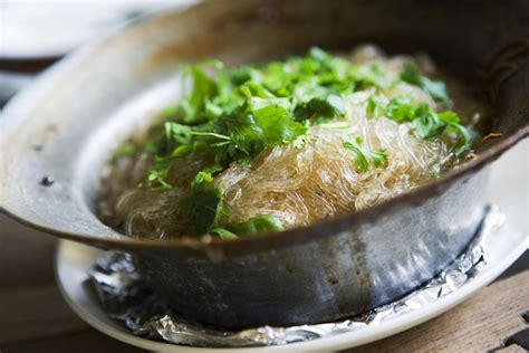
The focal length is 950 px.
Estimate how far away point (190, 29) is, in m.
0.55
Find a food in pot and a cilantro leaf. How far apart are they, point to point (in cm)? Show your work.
Food in pot: pixel (286, 146), depth ≈ 39.5 cm
Cilantro leaf: pixel (203, 202), depth ≈ 38.8 cm
Offset across the image ≈ 4.1 cm
Depth offset = 39.5 - 38.8 = 0.7 cm
Total distance = √(offset across the image² + depth offset²) = √(4.1² + 0.7²) = 4.2 cm
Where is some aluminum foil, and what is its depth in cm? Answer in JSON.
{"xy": [180, 331], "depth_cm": 39.1}
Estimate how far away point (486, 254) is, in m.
0.40
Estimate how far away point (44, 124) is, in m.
0.48
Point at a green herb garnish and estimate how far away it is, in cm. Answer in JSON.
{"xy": [275, 122], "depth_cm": 39.5}
